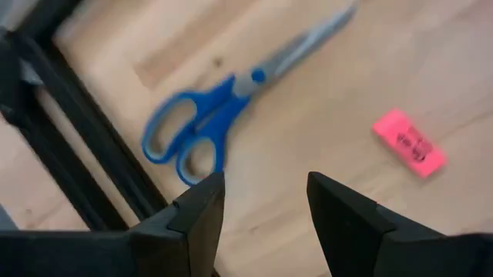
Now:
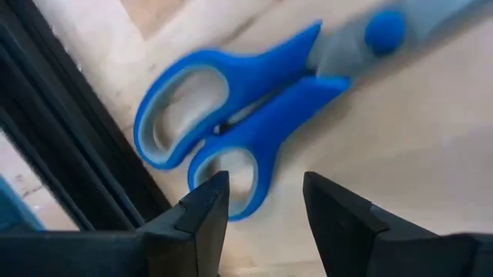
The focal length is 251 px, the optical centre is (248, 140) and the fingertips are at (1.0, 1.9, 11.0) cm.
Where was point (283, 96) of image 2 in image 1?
[224, 108]
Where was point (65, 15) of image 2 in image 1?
[101, 84]
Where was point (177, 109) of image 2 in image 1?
[169, 127]
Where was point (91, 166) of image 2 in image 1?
[107, 176]
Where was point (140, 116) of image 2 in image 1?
[148, 134]
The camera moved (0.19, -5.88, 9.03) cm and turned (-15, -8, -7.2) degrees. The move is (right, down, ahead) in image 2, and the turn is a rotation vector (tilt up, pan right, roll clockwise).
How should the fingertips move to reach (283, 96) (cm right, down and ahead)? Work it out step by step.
Match in image 1: (224, 108)
Lens distortion: small
Without the rotation = (224, 108) rotated by (15, 8, 7.2) degrees = (268, 37)
Parallax in y = 37 - 96 = -59 px
Pixels from centre = 37 - 140 = -103 px
Depth = (focal length · move down - pixels from centre · move ahead) / parallax = (251 · (-5.88) - (-103) · 9.03) / (-59) = (-1475.88 - (-930.09)) / (-59) = -545.79 / (-59) = 9.3 cm
Right of the camera = (x - centre x) · depth / focal length = (283 - 248) · 9.3 / 251 = 1.3 cm
Down from the camera = (y - centre y) · depth / focal length = (96 - 140) · 9.3 / 251 = -1.6 cm
From the fingertips = (right, down, depth) - fingertips = (1.3, -1.6, 9.3) - (1.0, 1.9, 11.0) = (0.3, -3.5, -1.7) cm
Between the fingers? no
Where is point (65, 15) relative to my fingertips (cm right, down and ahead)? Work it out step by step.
Match in image 1: (101, 84)
Lens distortion: small
Without the rotation = (101, 84) rotated by (15, 8, 7.2) degrees = (145, -1)
Parallax in x = 145 - 65 = 80 px
Pixels from centre = 145 - 248 = -103 px
Depth = (focal length · move right - pixels from centre · move ahead) / parallax = (251 · 0.19 - (-103) · 9.03) / 80 = (47.69 - (-930.09)) / 80 = 977.78 / 80 = 12.2 cm
Right of the camera ≈ -9.0 cm
Down from the camera ≈ -6.2 cm
From the fingertips = (right, down, depth) - fingertips = (-9.0, -6.2, 12.2) - (1.0, 1.9, 11.0) = (-10.0, -8.1, 1.2) cm
Between the fingers? no
